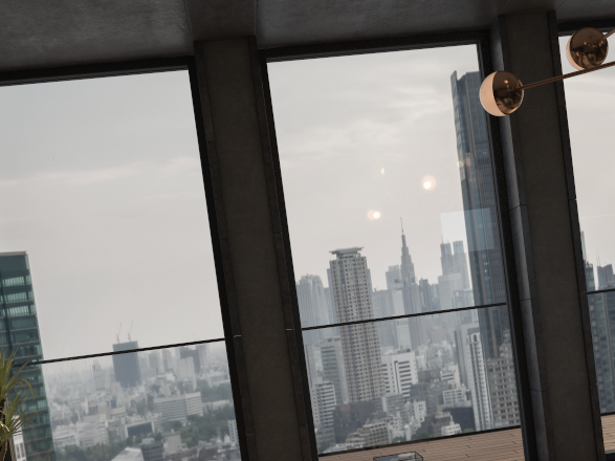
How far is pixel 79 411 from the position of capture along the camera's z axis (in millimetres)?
5918

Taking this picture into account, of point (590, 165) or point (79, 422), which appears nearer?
point (79, 422)

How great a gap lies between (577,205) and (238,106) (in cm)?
235

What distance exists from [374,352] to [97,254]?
1.88 m

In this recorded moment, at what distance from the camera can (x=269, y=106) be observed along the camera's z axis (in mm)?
6165

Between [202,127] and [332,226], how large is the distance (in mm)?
1033

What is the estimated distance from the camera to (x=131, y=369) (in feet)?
19.6

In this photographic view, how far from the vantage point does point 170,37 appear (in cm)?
580

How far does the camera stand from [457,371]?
6.09 metres

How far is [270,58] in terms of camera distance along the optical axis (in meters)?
6.21

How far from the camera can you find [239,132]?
19.4 ft

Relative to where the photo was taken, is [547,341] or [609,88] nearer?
[547,341]

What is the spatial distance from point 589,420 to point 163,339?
2818 millimetres

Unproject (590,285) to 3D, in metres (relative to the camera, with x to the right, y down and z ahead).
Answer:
(1.93, 0.36, 6.21)

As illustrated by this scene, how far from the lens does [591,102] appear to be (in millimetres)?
6347

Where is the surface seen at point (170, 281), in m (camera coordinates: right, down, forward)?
(-0.88, 0.33, 6.04)

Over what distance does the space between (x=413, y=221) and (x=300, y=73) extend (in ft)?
3.93

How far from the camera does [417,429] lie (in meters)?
6.03

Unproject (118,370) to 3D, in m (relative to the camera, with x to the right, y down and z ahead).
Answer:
(-1.21, 0.90, 5.96)

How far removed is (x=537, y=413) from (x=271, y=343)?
1816 millimetres
